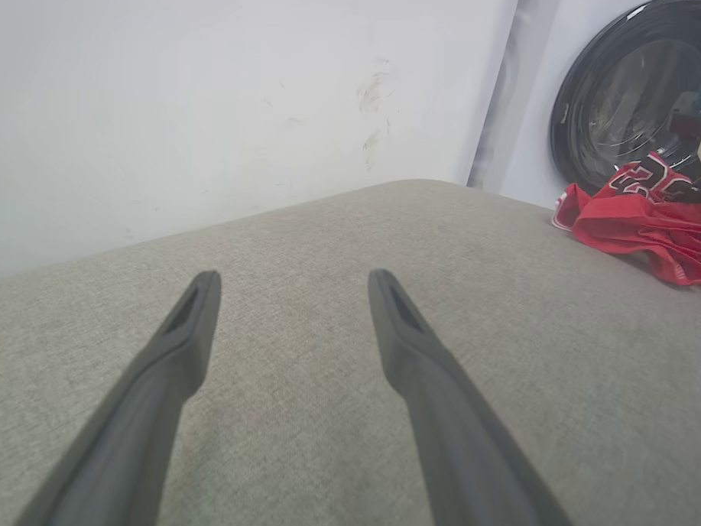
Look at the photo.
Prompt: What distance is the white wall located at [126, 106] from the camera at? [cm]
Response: 38.9 centimeters

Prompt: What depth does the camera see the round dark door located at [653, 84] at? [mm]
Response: 834 millimeters

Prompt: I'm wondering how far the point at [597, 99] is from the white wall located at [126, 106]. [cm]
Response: 95.2 centimeters

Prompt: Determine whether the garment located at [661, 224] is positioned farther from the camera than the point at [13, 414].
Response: yes

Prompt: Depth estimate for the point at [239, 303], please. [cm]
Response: 22.4 centimeters

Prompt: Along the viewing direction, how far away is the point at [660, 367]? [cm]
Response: 23.7 centimeters

